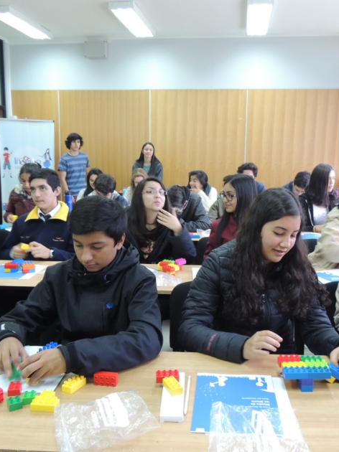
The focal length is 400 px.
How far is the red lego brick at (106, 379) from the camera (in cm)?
131.7
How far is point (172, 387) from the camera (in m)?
1.27
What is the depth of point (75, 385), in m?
1.28
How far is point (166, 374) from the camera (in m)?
1.34
